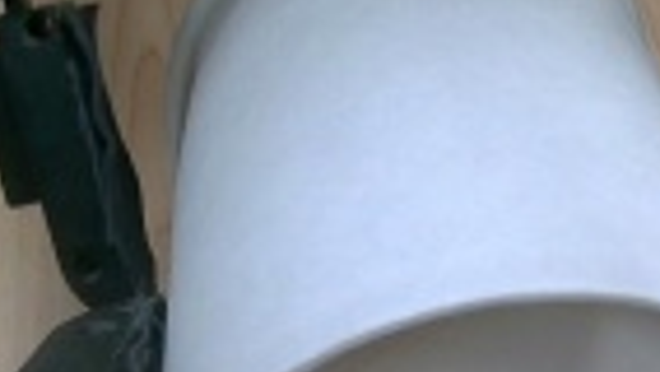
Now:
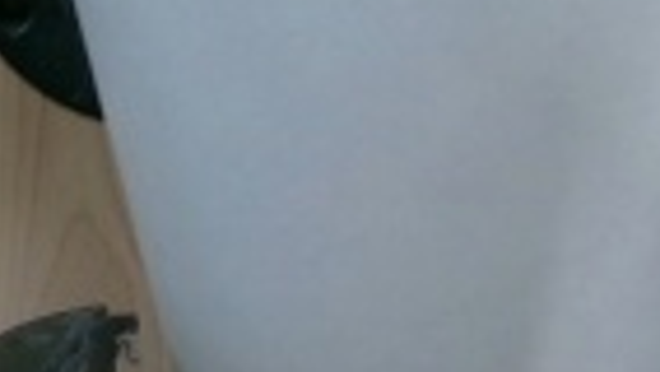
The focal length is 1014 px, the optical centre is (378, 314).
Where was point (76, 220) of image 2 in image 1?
[162, 232]
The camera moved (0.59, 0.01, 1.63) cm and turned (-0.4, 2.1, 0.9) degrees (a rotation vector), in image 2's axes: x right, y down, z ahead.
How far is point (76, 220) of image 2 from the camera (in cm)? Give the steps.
Match in image 1: (162, 232)
Lens distortion: small
With the camera's turn undone = (162, 232) rotated by (0.4, -2.1, -0.9) degrees = (121, 228)
Parallax in x = 121 − 76 = 45 px
Pixels from centre = 121 − 378 = -257 px
Depth = (focal length × move right − pixels from centre × move ahead) ÷ parallax = (1014 × 0.59 − (-257) × 1.63) ÷ 45 = (598.26 − (-418.91)) ÷ 45 = 1017.17 ÷ 45 = 22.6 cm
